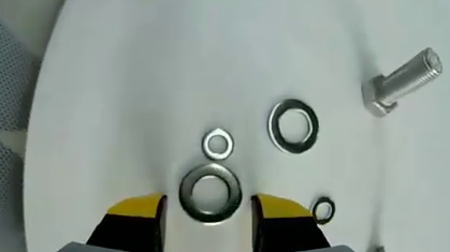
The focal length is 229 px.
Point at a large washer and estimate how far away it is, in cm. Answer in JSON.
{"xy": [209, 193], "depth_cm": 12.0}
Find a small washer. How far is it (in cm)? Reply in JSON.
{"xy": [218, 144], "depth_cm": 13.0}
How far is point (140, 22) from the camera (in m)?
0.161
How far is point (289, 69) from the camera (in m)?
0.145
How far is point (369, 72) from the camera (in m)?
0.142
